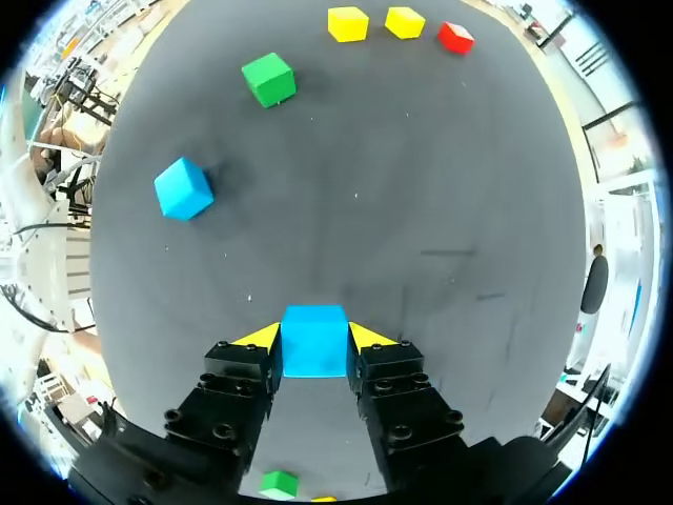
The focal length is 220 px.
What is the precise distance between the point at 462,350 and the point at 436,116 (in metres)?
0.193

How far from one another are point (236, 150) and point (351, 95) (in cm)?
10.0

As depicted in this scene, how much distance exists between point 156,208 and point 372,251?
0.585 ft

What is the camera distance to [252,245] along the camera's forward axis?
0.146 metres

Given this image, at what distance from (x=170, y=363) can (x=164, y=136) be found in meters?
0.210

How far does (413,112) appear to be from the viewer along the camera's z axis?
0.472ft

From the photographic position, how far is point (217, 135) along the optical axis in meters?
0.149

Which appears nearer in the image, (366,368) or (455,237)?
(366,368)

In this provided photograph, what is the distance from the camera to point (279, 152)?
0.147m

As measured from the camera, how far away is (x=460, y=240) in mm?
142

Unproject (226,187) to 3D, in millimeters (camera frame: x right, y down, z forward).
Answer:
(-69, -42, 148)

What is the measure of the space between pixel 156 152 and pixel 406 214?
222 mm

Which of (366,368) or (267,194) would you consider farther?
(267,194)

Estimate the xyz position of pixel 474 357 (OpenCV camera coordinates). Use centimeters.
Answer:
(13.0, 9.6, 13.9)

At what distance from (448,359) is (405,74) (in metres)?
0.244

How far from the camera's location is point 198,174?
13.5 centimetres

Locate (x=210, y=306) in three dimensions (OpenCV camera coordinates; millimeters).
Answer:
(-83, 46, 146)

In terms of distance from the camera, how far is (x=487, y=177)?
5.56 inches

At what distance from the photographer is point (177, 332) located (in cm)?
14.7

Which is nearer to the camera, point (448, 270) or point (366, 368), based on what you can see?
point (366, 368)

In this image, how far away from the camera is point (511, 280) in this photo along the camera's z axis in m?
0.139
